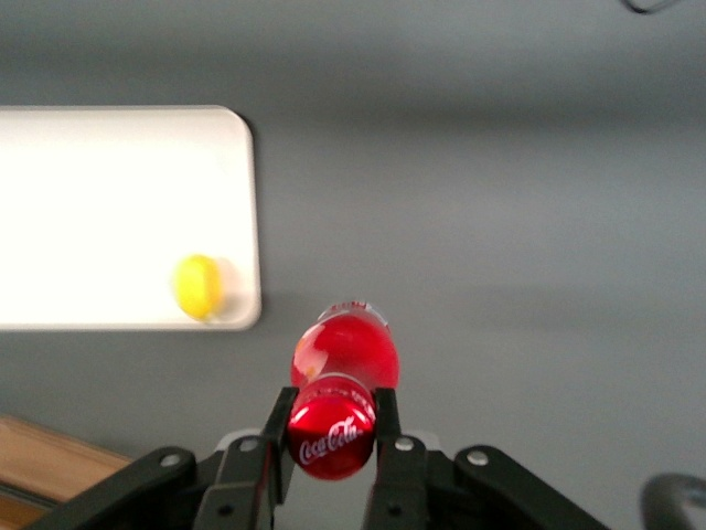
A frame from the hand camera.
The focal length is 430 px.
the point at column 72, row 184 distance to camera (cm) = 50.8
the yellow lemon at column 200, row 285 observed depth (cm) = 48.0
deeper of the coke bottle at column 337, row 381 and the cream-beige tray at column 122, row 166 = cream-beige tray
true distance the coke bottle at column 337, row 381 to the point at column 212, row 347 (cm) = 45.7
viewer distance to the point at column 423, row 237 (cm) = 52.3
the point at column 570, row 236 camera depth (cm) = 52.4
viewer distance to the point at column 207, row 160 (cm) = 50.2
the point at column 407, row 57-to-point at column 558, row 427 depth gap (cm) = 9.2
